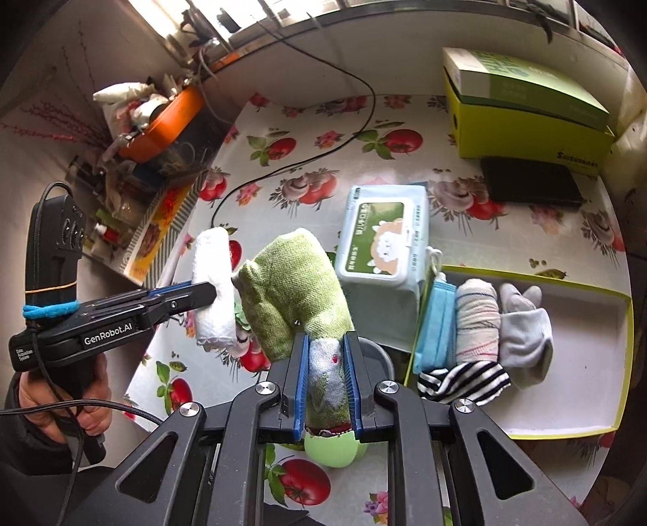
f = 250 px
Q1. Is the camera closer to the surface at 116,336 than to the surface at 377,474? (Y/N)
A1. Y

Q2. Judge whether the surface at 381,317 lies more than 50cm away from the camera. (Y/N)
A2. N

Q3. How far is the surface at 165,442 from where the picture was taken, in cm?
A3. approx. 4.9cm

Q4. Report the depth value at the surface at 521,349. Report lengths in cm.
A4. approx. 15.9cm

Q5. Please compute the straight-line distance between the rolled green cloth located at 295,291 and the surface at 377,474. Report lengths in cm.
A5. approx. 22.5cm

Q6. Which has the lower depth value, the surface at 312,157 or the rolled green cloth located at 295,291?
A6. the rolled green cloth located at 295,291

